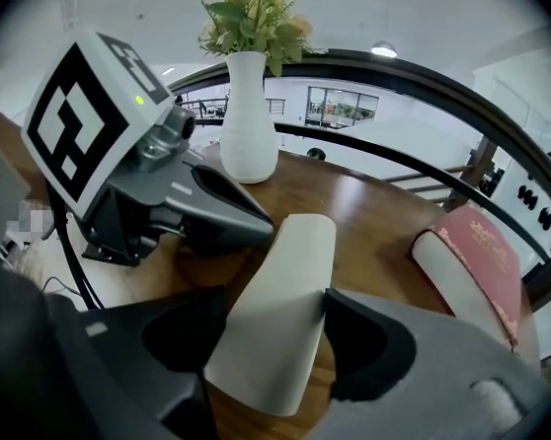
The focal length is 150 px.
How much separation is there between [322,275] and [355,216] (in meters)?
0.140

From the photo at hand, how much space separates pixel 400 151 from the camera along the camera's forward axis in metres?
0.313

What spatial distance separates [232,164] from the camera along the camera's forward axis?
0.753 feet

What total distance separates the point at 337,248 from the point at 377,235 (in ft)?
0.227

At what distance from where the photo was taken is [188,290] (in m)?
0.119

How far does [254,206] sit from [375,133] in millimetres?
2001

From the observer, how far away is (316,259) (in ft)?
0.358

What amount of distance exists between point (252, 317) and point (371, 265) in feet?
0.444

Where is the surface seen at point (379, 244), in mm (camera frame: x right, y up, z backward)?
(133, -31, -167)

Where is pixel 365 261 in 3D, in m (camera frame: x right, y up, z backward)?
(0.101, -0.047, -0.149)

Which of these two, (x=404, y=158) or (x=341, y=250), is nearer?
(x=341, y=250)

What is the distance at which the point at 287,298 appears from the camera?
9.4cm

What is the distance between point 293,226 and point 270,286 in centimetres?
5.5

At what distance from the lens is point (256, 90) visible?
17.0 centimetres

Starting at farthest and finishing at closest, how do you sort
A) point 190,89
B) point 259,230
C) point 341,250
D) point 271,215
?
point 190,89, point 271,215, point 341,250, point 259,230

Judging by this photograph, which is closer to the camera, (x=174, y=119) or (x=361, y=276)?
(x=174, y=119)

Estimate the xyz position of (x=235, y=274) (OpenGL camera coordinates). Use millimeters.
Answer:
(-38, -53, -136)

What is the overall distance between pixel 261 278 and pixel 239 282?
0.119 ft

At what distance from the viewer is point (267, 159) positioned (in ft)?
0.757

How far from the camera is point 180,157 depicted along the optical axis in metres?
0.096

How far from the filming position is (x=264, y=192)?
0.241 metres

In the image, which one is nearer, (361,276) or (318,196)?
(361,276)

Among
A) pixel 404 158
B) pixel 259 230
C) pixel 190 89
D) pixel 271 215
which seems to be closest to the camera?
pixel 259 230
